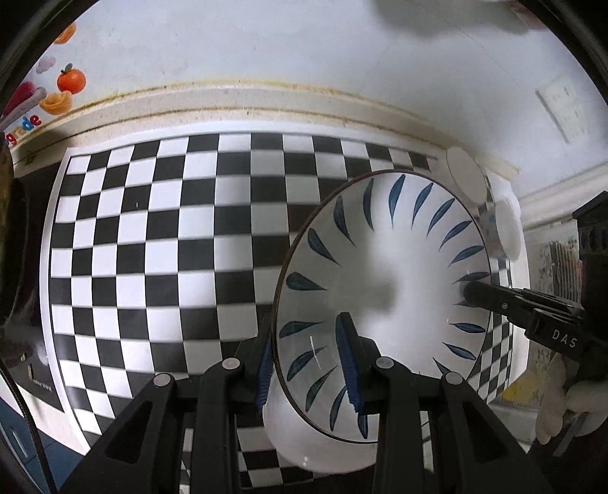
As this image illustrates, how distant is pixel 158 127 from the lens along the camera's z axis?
25.0cm

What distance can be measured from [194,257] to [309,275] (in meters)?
0.169

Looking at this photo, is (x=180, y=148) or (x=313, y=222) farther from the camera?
(x=180, y=148)

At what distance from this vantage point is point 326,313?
0.465ft

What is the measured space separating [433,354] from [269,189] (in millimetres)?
251

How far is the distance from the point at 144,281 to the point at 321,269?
21.2cm

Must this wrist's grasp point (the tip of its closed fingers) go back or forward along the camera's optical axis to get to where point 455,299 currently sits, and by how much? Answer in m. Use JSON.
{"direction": "forward", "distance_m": 0.030}

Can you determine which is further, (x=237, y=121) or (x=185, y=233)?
(x=237, y=121)

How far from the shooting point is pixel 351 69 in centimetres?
23.4

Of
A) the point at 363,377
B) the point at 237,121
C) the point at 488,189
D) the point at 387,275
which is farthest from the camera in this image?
the point at 488,189

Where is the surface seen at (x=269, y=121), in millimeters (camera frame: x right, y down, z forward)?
(-55, -201, 297)

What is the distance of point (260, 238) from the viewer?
0.867 feet

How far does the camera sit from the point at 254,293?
0.825ft

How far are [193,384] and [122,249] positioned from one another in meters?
0.241

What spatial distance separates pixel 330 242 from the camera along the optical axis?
5.31 inches

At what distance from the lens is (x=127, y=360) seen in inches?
7.66

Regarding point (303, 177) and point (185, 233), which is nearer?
point (185, 233)

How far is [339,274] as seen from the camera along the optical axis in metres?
0.143

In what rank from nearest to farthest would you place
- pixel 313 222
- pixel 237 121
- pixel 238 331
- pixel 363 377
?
pixel 363 377 < pixel 313 222 < pixel 238 331 < pixel 237 121

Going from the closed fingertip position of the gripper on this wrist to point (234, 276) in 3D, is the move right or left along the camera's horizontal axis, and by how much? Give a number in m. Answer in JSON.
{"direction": "left", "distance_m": 0.080}

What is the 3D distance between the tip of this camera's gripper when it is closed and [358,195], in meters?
0.080

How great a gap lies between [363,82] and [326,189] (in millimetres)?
177

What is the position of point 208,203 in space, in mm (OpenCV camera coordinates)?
(-117, -66, 255)

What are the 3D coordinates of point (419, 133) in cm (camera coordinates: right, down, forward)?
(21.2, -23.4, 35.3)

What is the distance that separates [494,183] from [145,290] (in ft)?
2.384

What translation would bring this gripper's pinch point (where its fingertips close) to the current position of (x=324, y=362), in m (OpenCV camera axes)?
(0.012, 0.032, 0.008)

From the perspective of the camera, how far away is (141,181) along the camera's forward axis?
0.234 m
